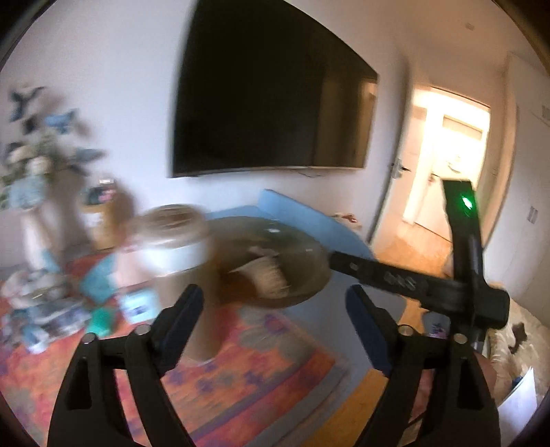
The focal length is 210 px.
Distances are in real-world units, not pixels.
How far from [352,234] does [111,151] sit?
0.621 m

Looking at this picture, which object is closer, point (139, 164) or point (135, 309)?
point (135, 309)

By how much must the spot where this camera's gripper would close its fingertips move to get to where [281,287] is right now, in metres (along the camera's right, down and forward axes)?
(0.016, 0.068, 0.236)

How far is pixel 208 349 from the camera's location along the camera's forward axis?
229mm

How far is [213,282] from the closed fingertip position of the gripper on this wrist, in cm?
8.9

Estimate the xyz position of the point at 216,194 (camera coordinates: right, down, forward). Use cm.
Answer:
(-17.5, -11.0, 63.2)

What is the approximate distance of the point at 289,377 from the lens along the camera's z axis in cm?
23.2

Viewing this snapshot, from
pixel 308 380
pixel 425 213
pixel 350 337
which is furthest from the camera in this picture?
pixel 425 213

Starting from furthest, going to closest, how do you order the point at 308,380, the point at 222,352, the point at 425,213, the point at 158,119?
the point at 425,213 > the point at 158,119 > the point at 222,352 > the point at 308,380

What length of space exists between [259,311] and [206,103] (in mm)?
434

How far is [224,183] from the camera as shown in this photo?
25.03 inches

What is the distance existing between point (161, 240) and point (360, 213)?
1.520m

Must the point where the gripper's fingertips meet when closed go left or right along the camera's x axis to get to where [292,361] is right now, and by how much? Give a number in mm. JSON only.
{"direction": "right", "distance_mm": 28}

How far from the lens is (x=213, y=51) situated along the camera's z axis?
33.3 cm

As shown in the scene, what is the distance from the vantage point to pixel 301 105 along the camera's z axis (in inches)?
22.49

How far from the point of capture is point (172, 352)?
6.4cm

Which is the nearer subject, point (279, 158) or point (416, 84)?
point (279, 158)

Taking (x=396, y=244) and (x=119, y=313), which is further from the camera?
(x=396, y=244)

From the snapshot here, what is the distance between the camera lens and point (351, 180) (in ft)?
3.823

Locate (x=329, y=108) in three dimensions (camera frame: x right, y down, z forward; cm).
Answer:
(20.8, -44.1, 65.7)

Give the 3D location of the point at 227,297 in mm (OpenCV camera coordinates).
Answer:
(-77, 117, 343)

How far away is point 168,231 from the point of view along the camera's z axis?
149 millimetres

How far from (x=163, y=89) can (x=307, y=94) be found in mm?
426

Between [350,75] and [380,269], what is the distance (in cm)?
87.4

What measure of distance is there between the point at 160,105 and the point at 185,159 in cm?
17.0

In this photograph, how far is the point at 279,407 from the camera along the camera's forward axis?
19.1 centimetres

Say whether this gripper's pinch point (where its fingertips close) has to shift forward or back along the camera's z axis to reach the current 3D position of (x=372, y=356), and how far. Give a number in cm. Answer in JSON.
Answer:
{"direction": "back", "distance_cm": 6.2}
